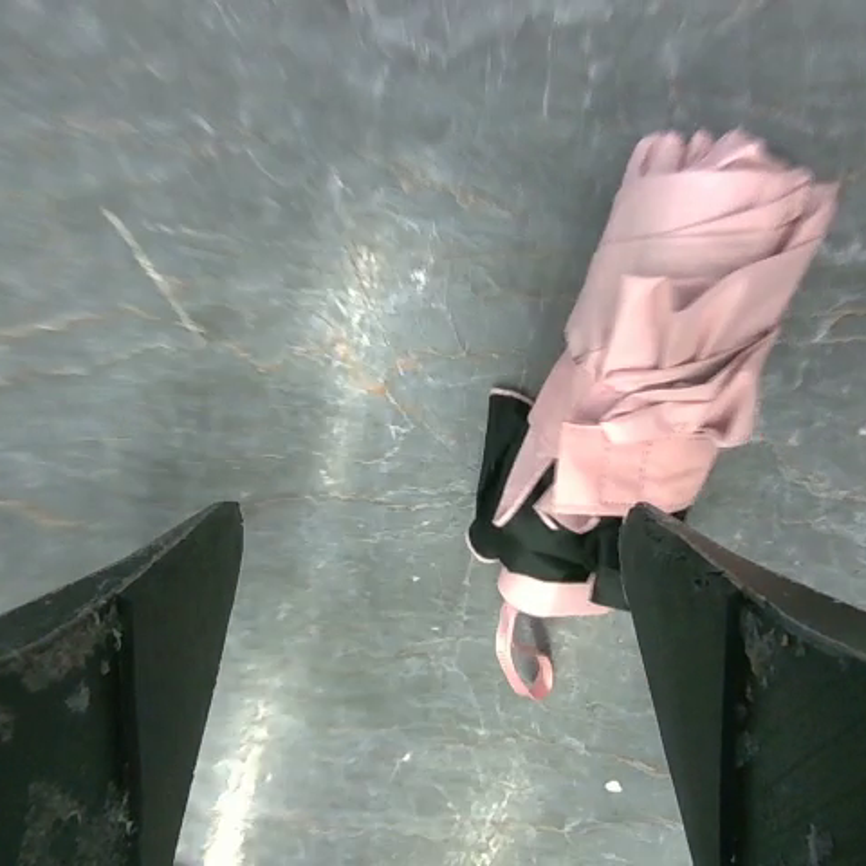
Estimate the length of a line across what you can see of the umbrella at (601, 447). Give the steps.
Actual size ~ 19.8 cm
Opposite edges: (496, 629), (771, 155)
Apparent size = sqrt((771 - 496)**2 + (629 - 155)**2) = 548 px
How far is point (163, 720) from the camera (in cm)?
10.7
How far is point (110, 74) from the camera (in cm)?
28.1
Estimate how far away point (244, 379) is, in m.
0.31
